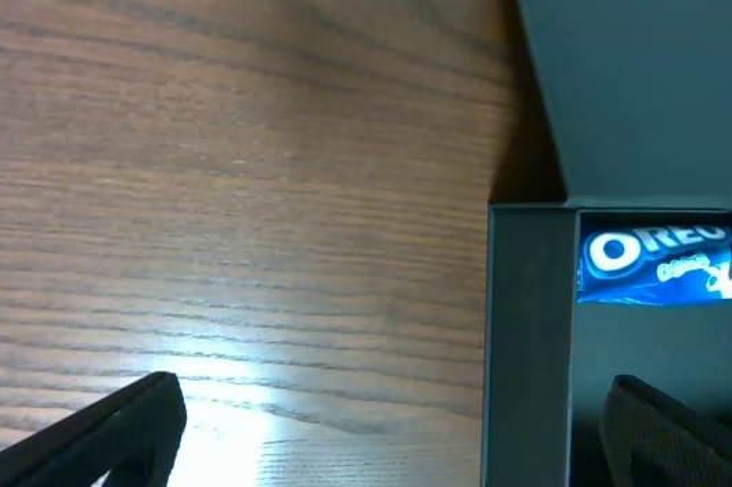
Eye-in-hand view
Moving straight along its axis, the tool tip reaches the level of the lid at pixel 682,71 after 166 millimeters.
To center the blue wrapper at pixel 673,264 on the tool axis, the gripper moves 150 millimeters right and 44 millimeters down.
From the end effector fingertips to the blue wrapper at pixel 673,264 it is 206 millimeters.
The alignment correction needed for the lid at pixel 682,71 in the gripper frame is 147 millimeters right and 50 millimeters up.
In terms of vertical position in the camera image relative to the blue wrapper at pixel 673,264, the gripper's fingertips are further down.
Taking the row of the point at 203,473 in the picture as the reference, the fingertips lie above it.
